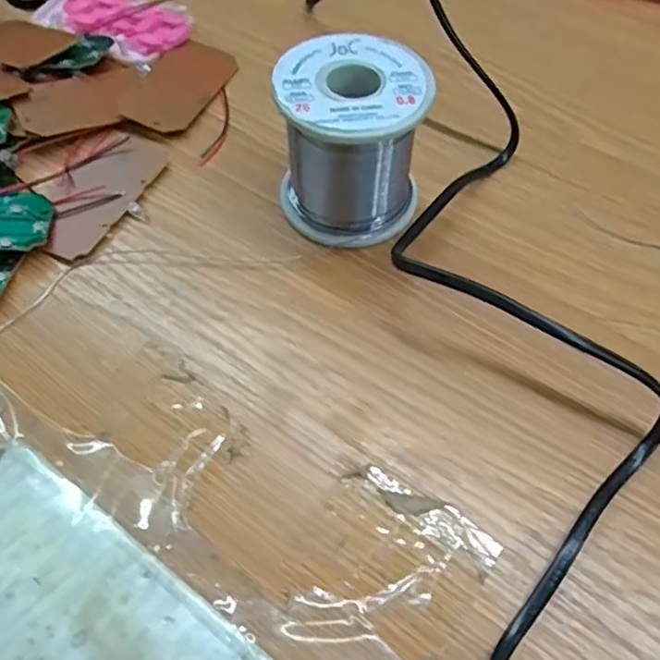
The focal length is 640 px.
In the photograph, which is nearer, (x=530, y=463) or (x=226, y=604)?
(x=226, y=604)

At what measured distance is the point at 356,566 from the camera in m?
0.211

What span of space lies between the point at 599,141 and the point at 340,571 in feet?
0.795

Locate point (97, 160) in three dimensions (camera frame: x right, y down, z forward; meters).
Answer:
(-0.112, -0.082, 0.309)

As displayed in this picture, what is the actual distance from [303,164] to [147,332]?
9.5cm

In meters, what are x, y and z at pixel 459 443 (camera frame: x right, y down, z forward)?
(0.047, 0.041, 0.234)

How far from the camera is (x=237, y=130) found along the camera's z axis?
1.079 feet

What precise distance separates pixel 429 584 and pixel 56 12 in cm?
37.5

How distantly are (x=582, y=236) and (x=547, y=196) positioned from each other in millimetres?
28

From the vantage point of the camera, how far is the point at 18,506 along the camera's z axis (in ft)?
0.709

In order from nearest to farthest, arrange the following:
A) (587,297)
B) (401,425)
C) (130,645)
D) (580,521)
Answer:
(130,645), (580,521), (401,425), (587,297)

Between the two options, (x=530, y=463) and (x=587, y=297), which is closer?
(x=530, y=463)

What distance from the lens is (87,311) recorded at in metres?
0.266

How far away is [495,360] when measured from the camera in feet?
0.830

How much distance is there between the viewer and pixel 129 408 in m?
0.241

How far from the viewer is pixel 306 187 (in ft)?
0.913

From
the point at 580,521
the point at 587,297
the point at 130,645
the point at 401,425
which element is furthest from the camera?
the point at 587,297

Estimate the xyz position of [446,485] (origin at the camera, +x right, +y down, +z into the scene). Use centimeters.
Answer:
(4.1, 5.5, 22.6)

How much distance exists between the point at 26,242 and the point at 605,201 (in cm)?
26.2

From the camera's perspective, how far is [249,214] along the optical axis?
299 mm

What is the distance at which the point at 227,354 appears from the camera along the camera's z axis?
0.834ft

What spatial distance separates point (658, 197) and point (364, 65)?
151 mm

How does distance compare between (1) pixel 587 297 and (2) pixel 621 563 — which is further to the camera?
(1) pixel 587 297
